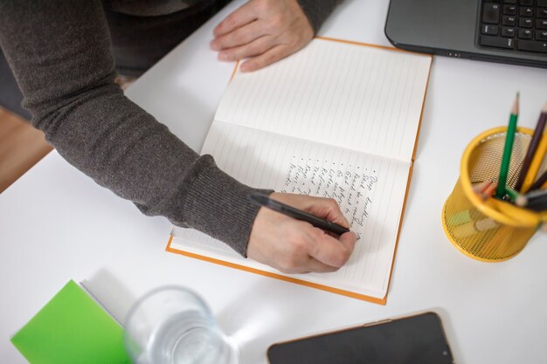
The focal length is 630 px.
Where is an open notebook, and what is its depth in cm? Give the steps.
Pixel: (324, 148)
Opposite edges: (285, 279), (358, 44)
Span in the image = √((358 − 285)² + (279 − 44)²) = 246 px
Actual span ≈ 26.4 cm
Depth = focal length × actual span ÷ span in the image = 630 × 26.4 ÷ 246 = 67.6 cm
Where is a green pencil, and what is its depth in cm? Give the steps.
Pixel: (508, 150)
Opposite edges: (499, 197), (517, 92)
Span in the image = √((517 − 499)² + (197 − 92)²) = 107 px
Actual span ≈ 8.9 cm
Depth = focal length × actual span ÷ span in the image = 630 × 8.9 ÷ 107 = 52.4 cm
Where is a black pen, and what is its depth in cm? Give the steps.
Pixel: (296, 214)
Opposite edges: (247, 195), (348, 231)
Span in the image = √((348 − 247)² + (231 − 195)²) = 107 px
Actual span ≈ 9.4 cm
Depth = focal length × actual span ÷ span in the image = 630 × 9.4 ÷ 107 = 55.3 cm
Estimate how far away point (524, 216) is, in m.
0.499
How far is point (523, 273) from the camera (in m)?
0.600
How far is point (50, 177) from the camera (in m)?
0.683
